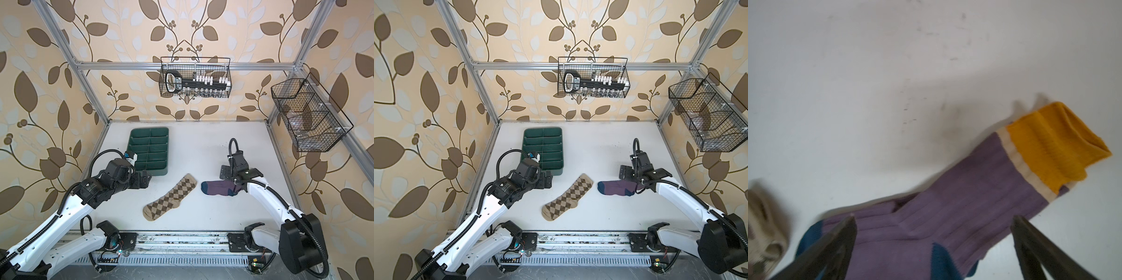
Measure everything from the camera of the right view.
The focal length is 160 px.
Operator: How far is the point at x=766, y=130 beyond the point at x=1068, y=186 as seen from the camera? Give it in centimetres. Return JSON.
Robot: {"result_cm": 3.4}
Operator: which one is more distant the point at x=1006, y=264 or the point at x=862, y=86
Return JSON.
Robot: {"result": "point at x=862, y=86"}
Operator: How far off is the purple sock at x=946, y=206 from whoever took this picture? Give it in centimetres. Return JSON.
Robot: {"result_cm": 17.6}
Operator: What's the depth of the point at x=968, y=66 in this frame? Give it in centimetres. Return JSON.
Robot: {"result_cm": 19.5}
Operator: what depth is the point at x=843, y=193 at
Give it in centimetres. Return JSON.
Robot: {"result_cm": 19.1}
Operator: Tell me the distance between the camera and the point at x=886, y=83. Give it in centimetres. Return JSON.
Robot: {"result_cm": 20.0}
